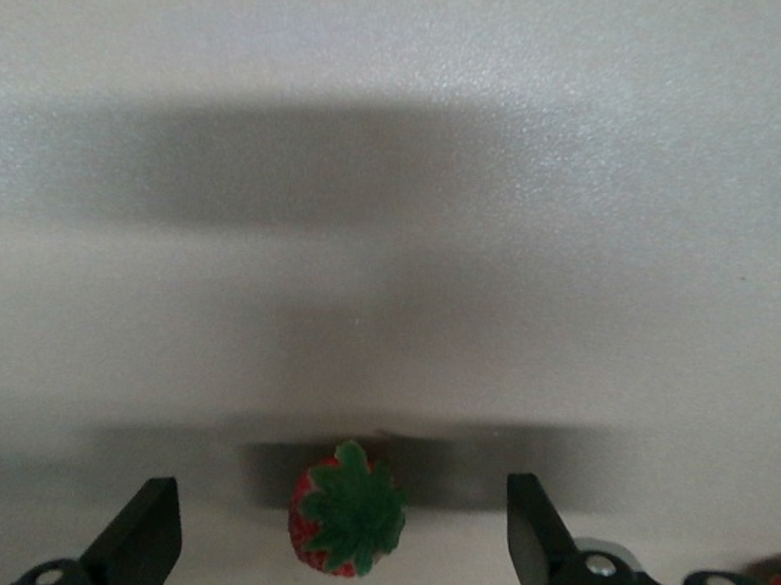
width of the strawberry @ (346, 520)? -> 1.3 in
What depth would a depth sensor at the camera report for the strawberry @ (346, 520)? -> 5.7 in
